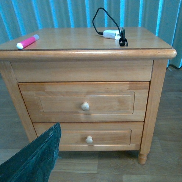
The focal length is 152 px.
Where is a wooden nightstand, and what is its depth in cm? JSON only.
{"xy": [153, 98], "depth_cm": 45.1}
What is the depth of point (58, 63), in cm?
38.8
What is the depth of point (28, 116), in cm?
48.0
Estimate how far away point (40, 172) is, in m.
0.074
